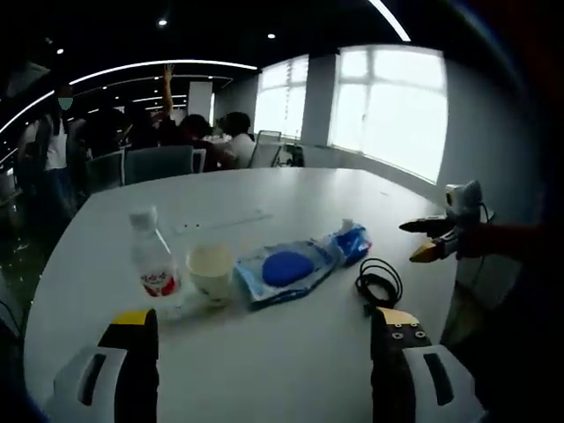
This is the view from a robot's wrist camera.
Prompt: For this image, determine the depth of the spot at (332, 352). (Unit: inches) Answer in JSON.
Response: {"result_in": 8.2}

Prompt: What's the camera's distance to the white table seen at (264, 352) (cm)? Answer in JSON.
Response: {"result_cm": 20.9}

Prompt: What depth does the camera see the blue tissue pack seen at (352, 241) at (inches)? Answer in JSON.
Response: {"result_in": 16.1}

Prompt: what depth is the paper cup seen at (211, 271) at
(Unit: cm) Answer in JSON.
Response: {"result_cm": 24.2}

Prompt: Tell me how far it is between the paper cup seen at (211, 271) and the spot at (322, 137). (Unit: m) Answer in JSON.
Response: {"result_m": 2.809}

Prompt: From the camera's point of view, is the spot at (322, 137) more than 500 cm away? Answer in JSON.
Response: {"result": false}

